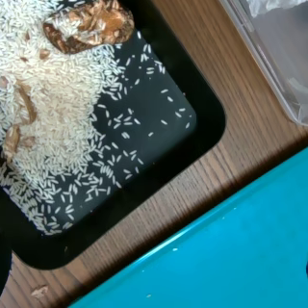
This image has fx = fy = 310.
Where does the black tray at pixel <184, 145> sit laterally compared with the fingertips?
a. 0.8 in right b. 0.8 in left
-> a
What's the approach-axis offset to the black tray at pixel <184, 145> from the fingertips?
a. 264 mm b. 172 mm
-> b
